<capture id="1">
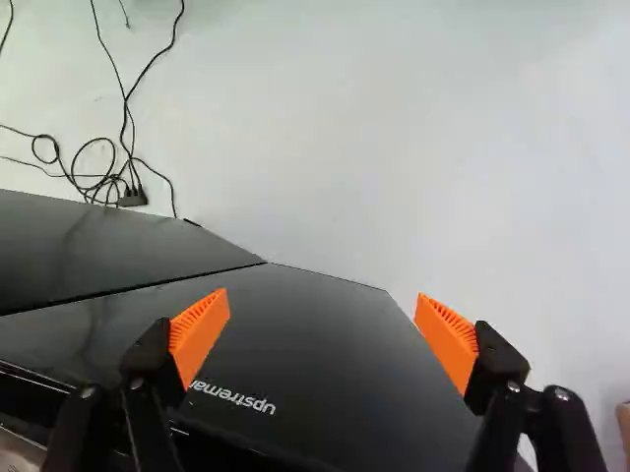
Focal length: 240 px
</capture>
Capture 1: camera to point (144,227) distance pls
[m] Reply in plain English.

0.619 m from the camera.

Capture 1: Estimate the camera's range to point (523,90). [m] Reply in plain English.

Maybe 0.838 m.

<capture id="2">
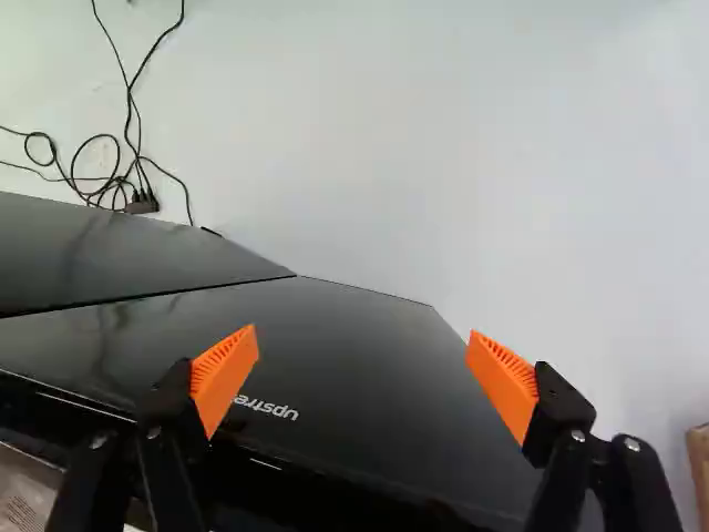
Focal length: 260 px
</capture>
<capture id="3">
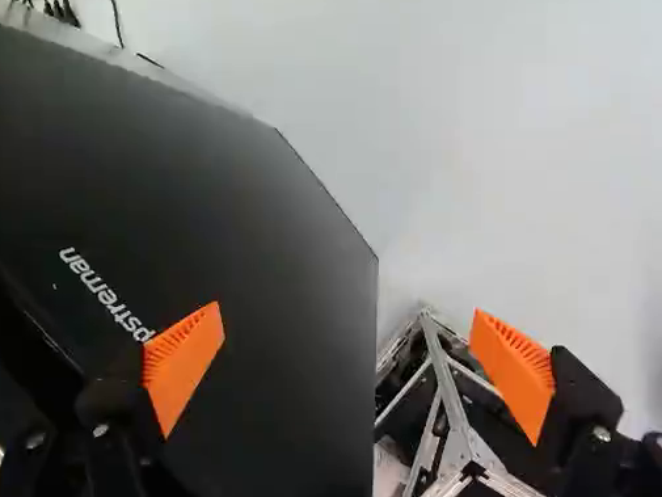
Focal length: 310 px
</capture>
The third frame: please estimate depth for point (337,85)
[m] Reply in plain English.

That's 0.817 m.

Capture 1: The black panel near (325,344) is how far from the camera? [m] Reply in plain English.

Its depth is about 0.287 m.

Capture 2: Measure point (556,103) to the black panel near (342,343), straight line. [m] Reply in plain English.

Around 1.022 m.

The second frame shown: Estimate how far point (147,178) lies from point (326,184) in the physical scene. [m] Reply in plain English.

They're about 0.691 m apart.

